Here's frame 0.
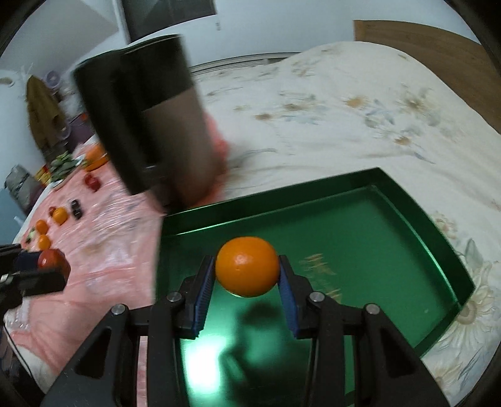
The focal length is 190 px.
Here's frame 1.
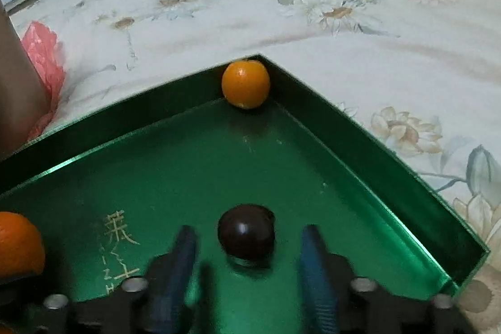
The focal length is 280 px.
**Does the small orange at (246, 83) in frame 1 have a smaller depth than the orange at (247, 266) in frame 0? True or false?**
False

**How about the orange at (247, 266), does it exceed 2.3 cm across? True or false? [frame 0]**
True

